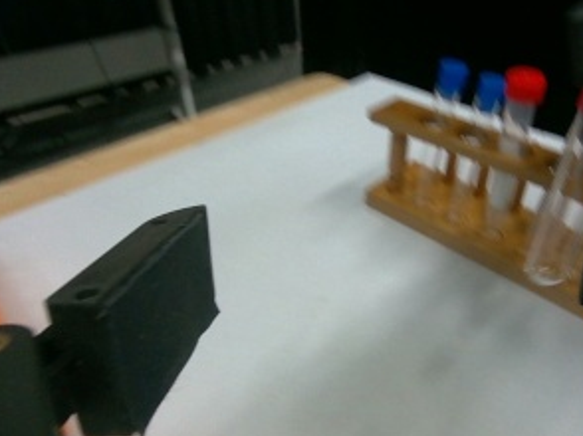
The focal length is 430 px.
[INFO] the red cap at (524, 78) real width (inches): 0.8
